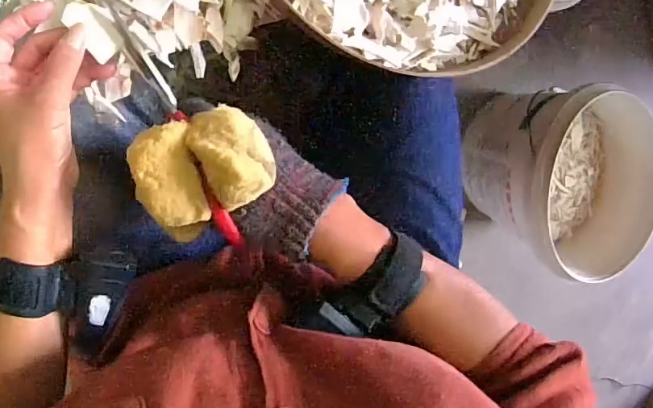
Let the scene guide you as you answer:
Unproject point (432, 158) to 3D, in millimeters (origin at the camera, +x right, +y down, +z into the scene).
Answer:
(93, -36, 422)

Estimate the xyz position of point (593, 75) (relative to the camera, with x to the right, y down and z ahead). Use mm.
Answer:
(607, -245, 953)

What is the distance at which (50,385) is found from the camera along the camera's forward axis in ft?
0.92

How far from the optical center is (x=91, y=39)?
0.908 feet

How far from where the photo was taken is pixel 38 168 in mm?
251

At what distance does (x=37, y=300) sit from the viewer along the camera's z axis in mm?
263

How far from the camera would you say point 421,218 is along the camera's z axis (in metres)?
0.41

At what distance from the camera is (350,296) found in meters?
0.35

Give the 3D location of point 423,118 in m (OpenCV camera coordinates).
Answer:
(0.086, -0.069, 0.419)

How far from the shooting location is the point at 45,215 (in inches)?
10.26

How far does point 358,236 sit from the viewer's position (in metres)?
0.31

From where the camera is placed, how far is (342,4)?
1.098ft
